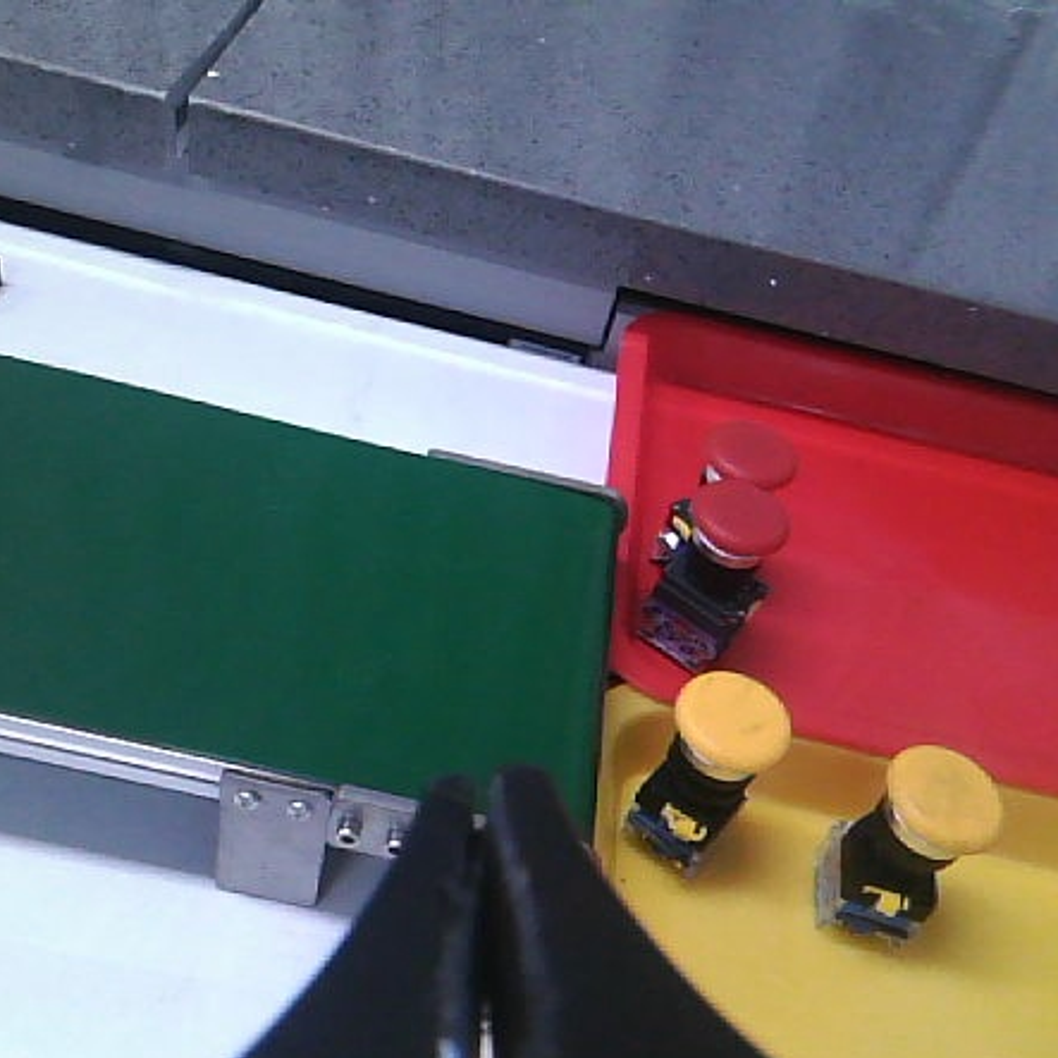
(1) Quick check: width of the yellow button at <729, 715>?
Solution: Roughly 3.7 cm.
(2) From where the camera stands, is the red tray at <1009, 574> or the red button at <751, 452> closer?
Solution: I'd say the red button.
(3) Could you estimate how far the yellow button at <729, 715> is from the camera?
Solution: It's about 38.0 cm away.
(4) Judging from the image, how far is the red button at <751, 452> from the yellow button at <729, 715>?
Solution: They're about 13.0 cm apart.
